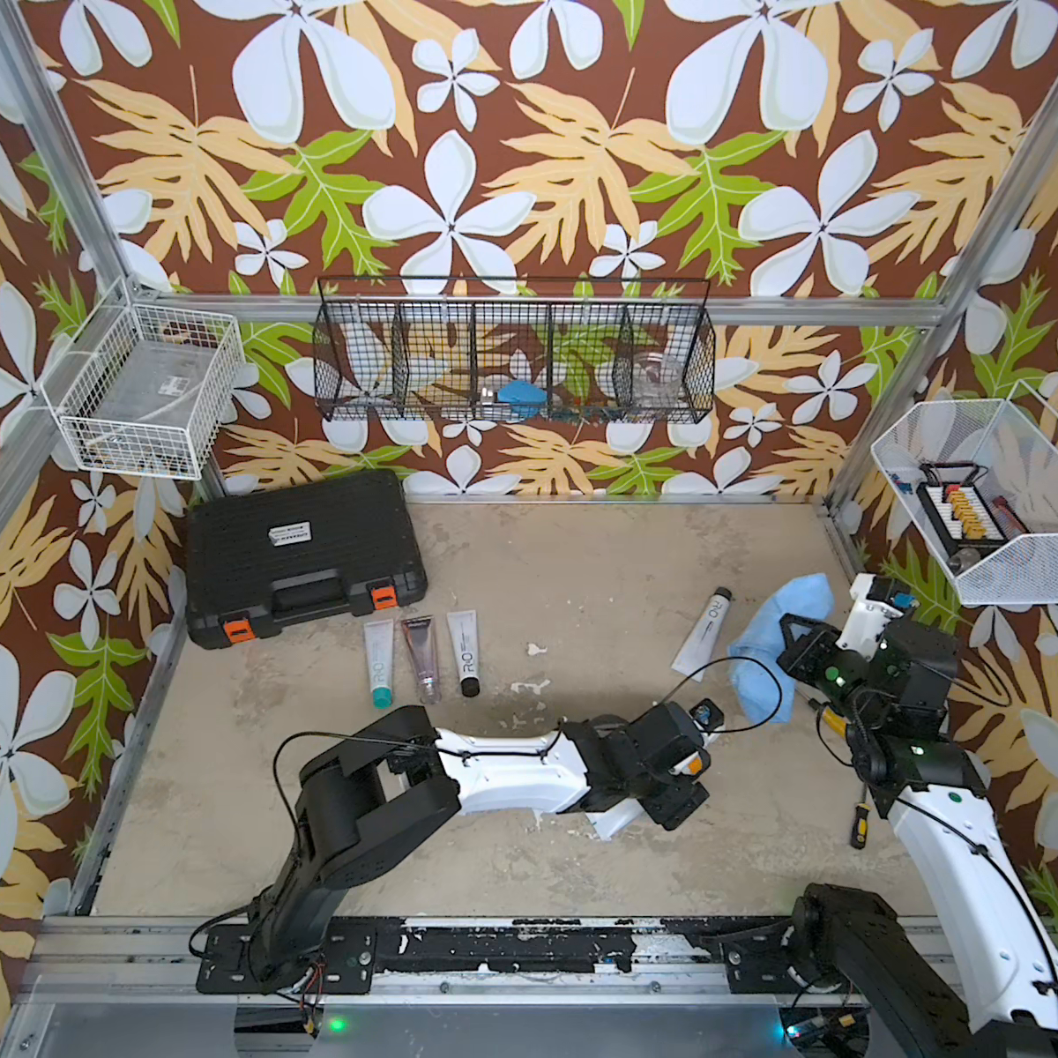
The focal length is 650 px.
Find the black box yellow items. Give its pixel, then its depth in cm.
(950, 493), 86.3 cm
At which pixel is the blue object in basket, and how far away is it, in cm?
(524, 398), 96.4 cm
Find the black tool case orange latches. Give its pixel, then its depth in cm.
(265, 561), 105.9 cm
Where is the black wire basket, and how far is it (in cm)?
(400, 352), 99.2 cm
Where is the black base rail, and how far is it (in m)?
(758, 955), 0.757 m
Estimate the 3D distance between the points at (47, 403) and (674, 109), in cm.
80.6
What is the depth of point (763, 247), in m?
0.90
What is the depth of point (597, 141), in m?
0.79
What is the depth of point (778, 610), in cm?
80.9
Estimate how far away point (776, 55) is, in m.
0.73
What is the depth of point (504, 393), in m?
0.97
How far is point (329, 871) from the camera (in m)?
0.47
